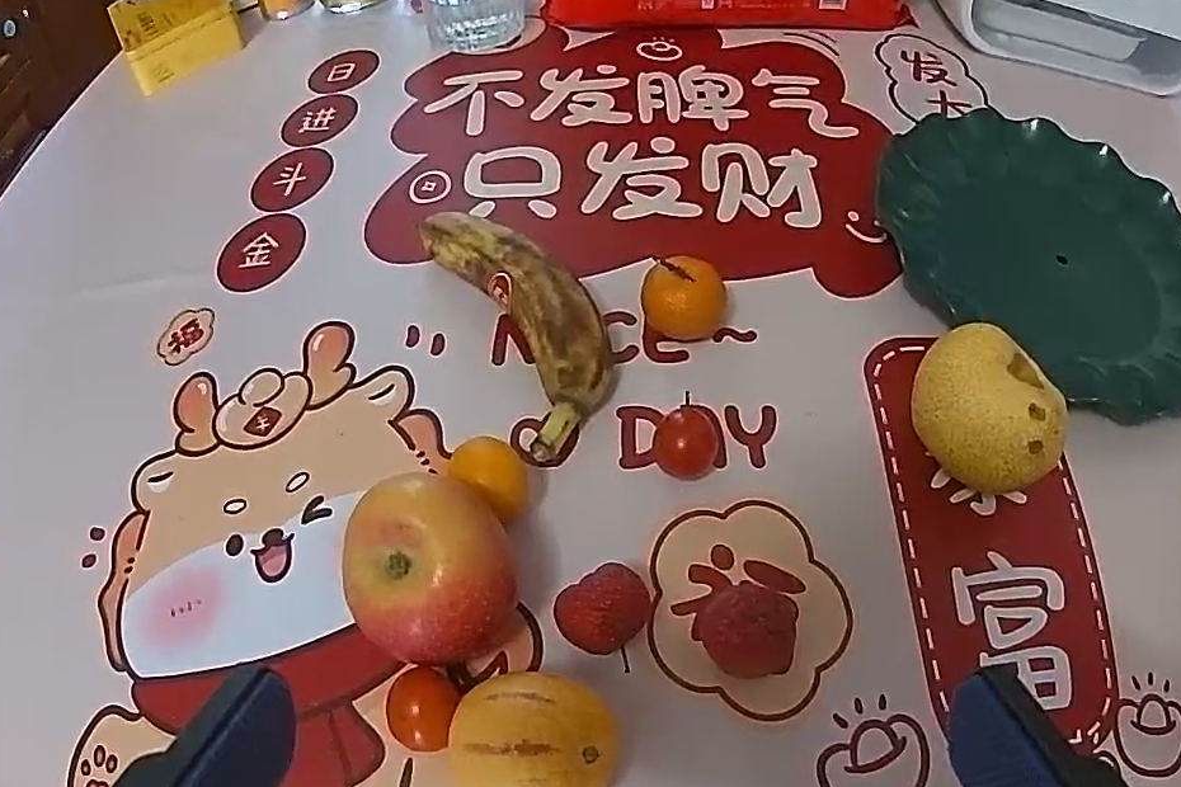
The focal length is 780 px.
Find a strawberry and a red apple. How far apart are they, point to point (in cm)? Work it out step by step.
Strawberry: at (600, 613), depth ≈ 26.8 cm
Red apple: at (429, 585), depth ≈ 25.0 cm
Gap in the image plane ≈ 5.7 cm
Depth gap = 26.8 - 25.0 = 1.8 cm
Total distance = √(gap in the image plane² + depth gap²) = √(5.7² + 1.8²) = 6.0 cm
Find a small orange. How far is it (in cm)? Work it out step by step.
Location: (683, 298)
Edges: (641, 298), (727, 298)
Apparent size = 727 - 641 = 86 px
Real size ≈ 3.9 cm
Depth = focal length · real size / apparent size = 780 · 3.9 / 86 = 35.4 cm
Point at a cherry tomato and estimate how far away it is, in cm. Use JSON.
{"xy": [423, 700], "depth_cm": 25.5}
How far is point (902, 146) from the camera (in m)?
0.412
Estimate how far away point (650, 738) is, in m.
0.270
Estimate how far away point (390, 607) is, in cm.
25.2
